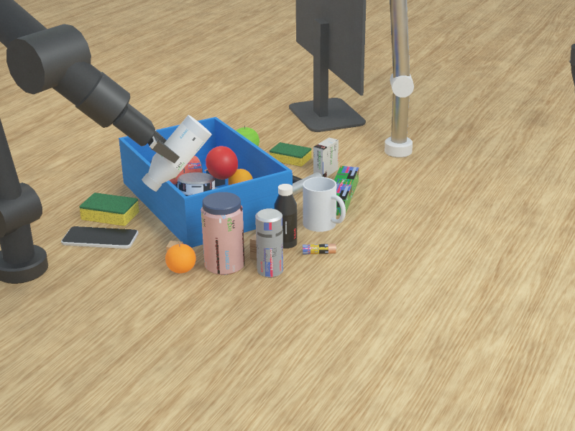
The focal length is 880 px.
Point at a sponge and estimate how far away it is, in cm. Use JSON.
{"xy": [109, 209], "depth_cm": 197.3}
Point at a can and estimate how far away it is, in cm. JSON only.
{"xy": [269, 243], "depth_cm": 173.5}
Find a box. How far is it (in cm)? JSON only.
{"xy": [346, 185], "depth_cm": 205.7}
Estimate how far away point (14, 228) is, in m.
1.721
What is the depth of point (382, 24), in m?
3.394
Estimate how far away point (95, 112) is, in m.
1.318
